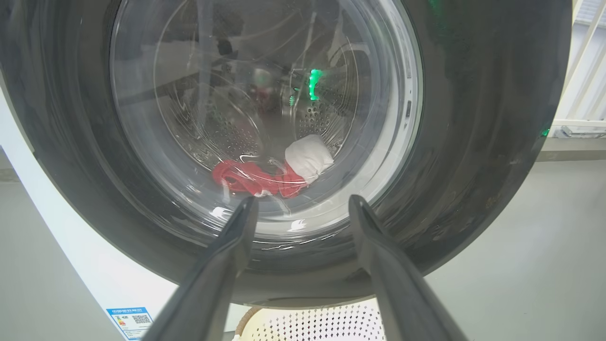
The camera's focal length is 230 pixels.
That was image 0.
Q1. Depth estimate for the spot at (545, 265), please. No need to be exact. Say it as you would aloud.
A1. Twenty-four inches.

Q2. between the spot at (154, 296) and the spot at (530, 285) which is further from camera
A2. The spot at (530, 285).

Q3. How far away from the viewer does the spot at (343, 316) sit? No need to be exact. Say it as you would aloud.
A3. Seventeen inches.

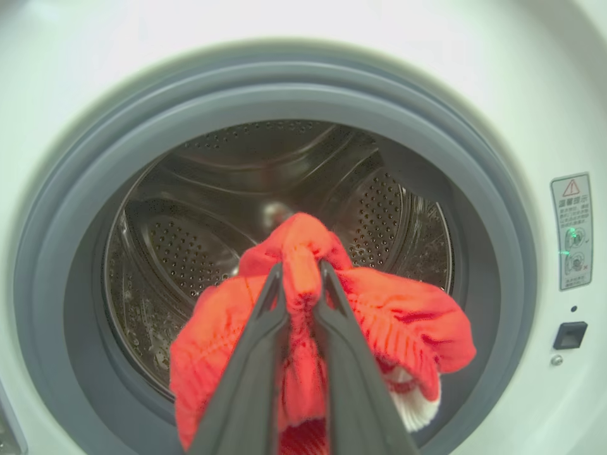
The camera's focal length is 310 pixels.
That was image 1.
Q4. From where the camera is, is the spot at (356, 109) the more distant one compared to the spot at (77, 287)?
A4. No.

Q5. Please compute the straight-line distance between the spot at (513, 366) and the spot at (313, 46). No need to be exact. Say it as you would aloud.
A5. Ten inches.

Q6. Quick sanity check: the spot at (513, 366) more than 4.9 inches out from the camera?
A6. Yes.

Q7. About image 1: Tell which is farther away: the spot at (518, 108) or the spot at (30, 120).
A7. The spot at (518, 108).

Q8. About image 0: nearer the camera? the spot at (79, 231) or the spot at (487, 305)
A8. The spot at (79, 231).

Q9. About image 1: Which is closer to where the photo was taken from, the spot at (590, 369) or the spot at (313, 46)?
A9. The spot at (313, 46).

